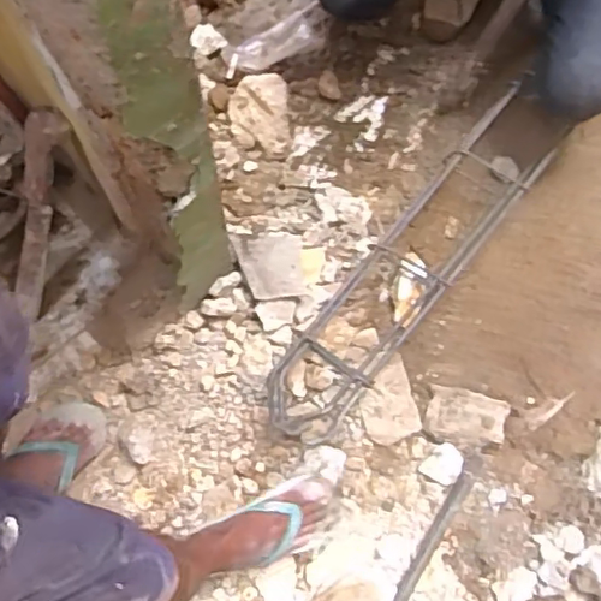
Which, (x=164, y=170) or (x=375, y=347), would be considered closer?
(x=164, y=170)

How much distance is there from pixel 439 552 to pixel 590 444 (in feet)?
0.967

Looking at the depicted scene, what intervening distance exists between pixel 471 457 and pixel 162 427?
511 millimetres

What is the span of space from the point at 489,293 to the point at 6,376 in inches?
33.06

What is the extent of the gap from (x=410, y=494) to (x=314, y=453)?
16.7 centimetres

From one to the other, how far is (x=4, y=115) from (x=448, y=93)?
818mm

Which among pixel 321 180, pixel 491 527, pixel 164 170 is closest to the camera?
pixel 164 170

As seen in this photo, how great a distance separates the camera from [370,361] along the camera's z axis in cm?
119.5

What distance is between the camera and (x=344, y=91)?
1.429 metres

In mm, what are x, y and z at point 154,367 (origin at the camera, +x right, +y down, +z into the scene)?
(-252, 115, 1215)

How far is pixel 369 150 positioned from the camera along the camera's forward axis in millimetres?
1386

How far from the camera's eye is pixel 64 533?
1.833 feet

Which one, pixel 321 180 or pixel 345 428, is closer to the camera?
pixel 345 428

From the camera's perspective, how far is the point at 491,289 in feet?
4.221

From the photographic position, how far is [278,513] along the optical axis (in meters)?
1.023

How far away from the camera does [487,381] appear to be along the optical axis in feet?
3.876

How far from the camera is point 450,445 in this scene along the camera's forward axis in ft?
3.722

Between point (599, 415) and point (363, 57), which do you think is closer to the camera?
point (599, 415)

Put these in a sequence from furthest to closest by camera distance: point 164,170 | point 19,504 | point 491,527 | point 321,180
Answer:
point 321,180 → point 491,527 → point 164,170 → point 19,504

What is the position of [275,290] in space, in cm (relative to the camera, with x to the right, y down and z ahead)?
(-4.2, -1.7, 121.2)

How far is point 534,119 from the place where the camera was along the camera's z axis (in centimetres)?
136.4

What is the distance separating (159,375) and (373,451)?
38.5 cm

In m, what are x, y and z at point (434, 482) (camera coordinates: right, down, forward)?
(0.214, 0.291, 1.122)
